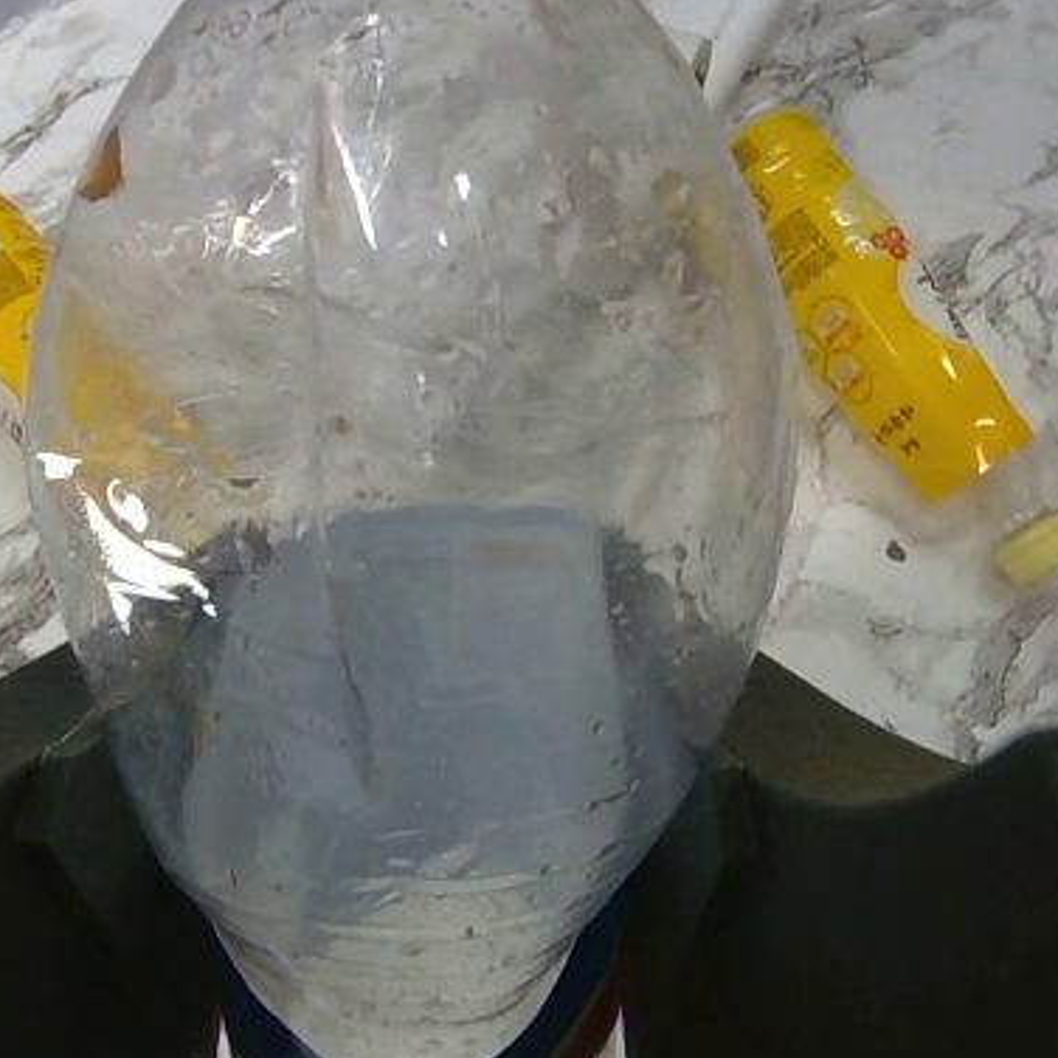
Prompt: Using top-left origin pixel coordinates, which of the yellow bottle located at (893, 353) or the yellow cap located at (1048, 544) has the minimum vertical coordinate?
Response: the yellow bottle

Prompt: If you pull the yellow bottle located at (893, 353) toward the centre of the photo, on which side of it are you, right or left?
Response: left

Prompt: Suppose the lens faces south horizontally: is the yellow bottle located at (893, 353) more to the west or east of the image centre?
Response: west

